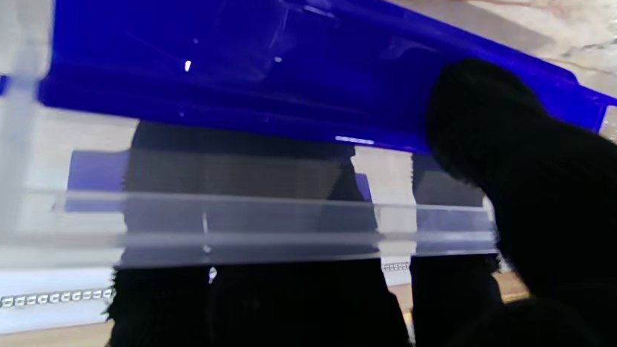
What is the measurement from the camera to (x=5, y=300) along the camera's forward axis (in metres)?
0.320

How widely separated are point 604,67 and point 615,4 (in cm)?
5.0

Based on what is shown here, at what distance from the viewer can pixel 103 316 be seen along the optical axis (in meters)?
0.350

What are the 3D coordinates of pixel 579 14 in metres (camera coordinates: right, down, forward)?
(0.085, -0.050, 0.117)

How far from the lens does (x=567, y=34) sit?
0.421 ft

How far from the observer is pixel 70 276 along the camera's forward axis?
341 mm

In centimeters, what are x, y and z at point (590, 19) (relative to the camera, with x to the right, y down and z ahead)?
(9.1, -4.9, 12.0)

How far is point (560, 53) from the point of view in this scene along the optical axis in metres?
0.141

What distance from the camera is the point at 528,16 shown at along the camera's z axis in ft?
0.389

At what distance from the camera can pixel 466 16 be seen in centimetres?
11.9

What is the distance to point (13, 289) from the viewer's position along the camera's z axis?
0.322 meters

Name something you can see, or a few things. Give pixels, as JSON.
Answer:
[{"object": "blue handle", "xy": [283, 68]}, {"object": "clear wall", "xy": [239, 220]}]
